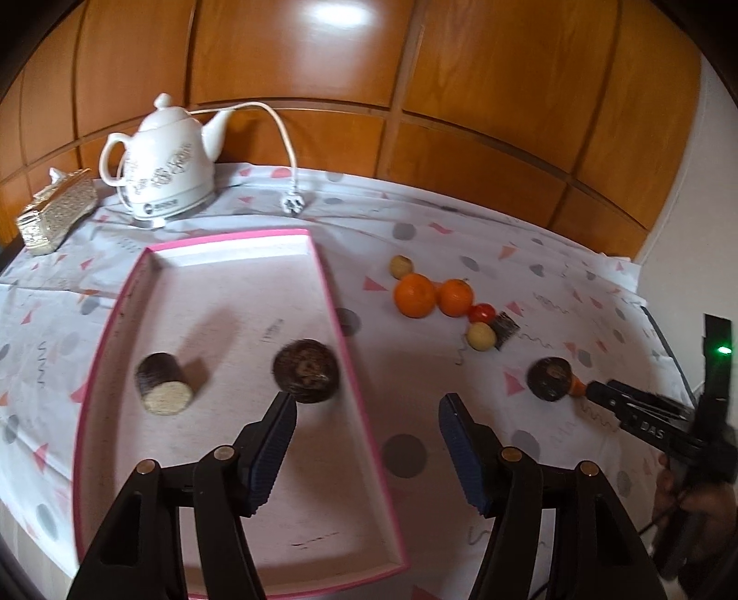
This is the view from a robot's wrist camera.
Q: Once the picture is rotated 180 degrees, which would have the smaller top-origin y pixel value, the dark round fruit at (306, 367) or the white kettle?
A: the dark round fruit
Q: Would cropping away the right half of this picture keep the white kettle in view?
A: yes
Q: When rendering a z-buffer whose values increase with distance from the camera, which has the smaller value, the white kettle or the dark round fruit at (306, 367)?
A: the dark round fruit
Q: If crop_x is updated from the dark round fruit at (306, 367)'s center x to the white kettle's center x, does the crop move toward the left or right?
A: left
Q: Sweeping upward from the bottom border of the picture, would the white kettle be reached after the dark round fruit at (306, 367)?
A: yes
Q: To slide the pink-rimmed tray at (221, 303) toward the centre of the photo, which side of it should you push on, right or left?
A: left
